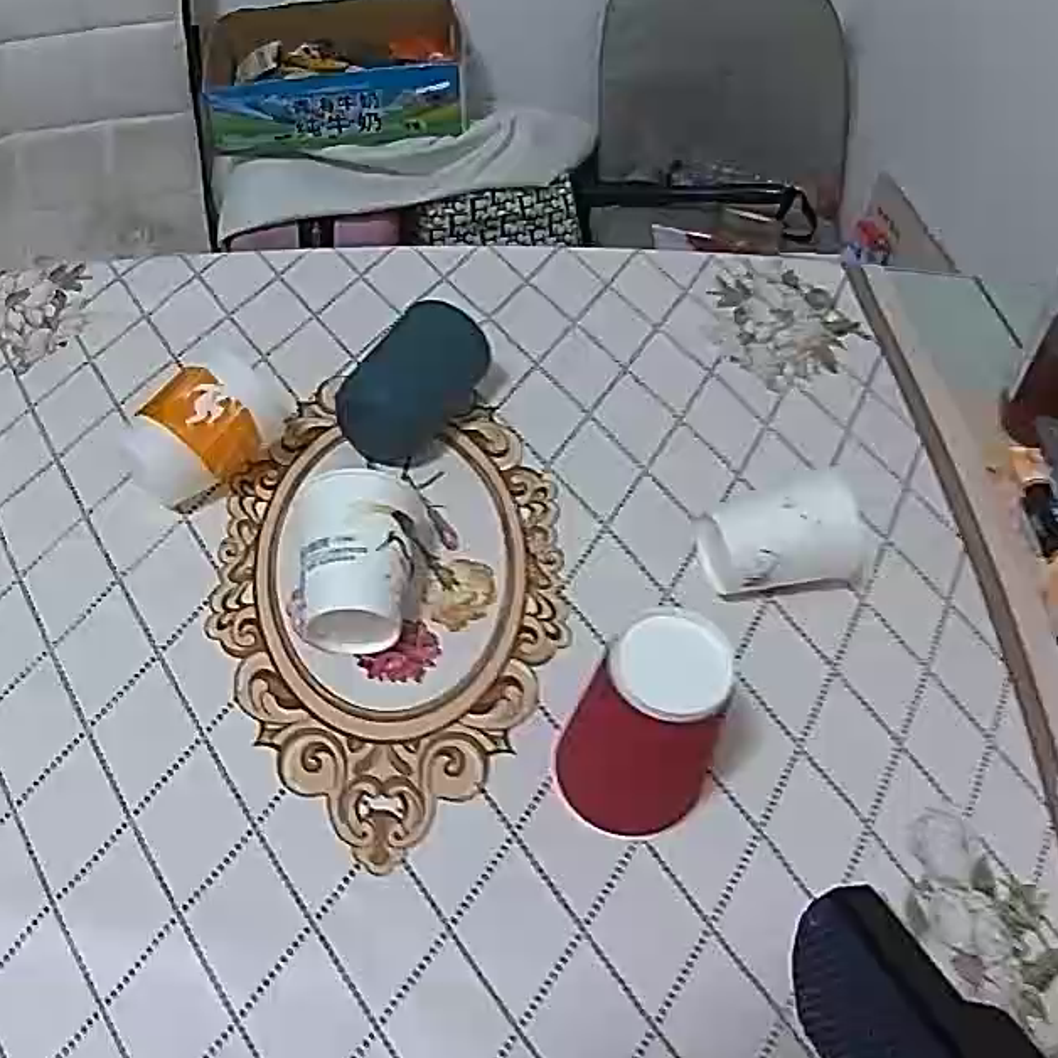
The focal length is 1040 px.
Would the gripper need to open wider for the box at column 366, row 103 than for the red cup at column 637, row 742?
Answer:
yes
Would recording the width of the box at column 366, row 103 in place of the width of the red cup at column 637, row 742 overestimate or underestimate the true width of the red cup at column 637, row 742?
Answer:
overestimate
Which side of the image has the box at column 366, row 103 in it, left or right?
Answer:
left
